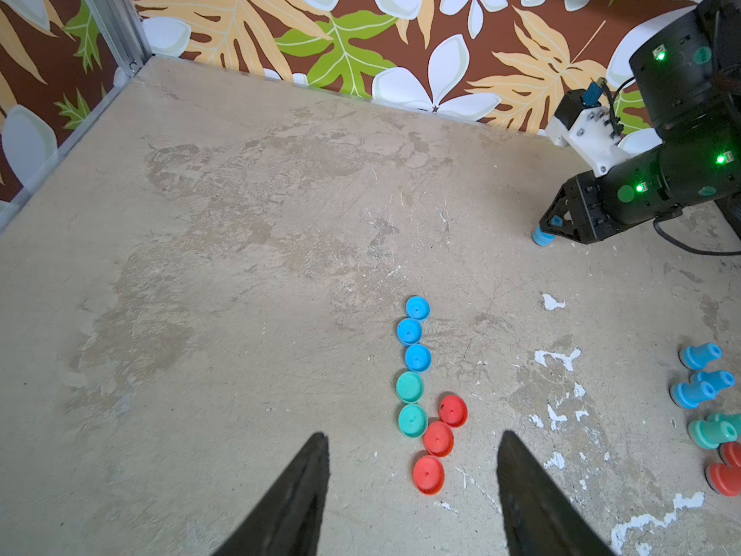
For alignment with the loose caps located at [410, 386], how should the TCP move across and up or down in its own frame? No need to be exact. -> The gripper should go 6 millimeters to the left and 132 millimeters down.
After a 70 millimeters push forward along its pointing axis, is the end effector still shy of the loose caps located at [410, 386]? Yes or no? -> yes
